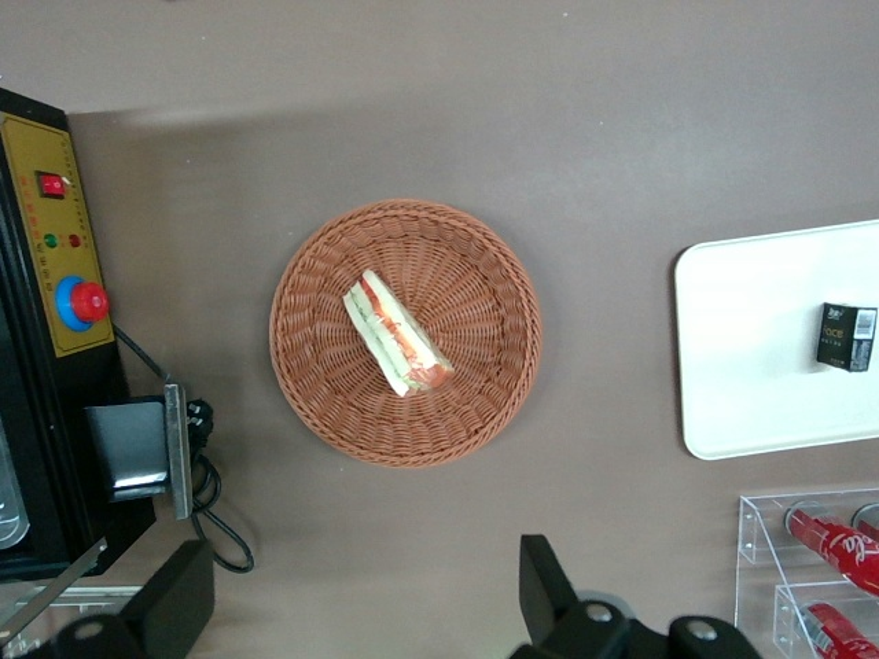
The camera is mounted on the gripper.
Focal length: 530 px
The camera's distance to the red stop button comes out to 55.8 centimetres.
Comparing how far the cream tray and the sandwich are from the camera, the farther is the cream tray.
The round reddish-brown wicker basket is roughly 29.3 centimetres across.
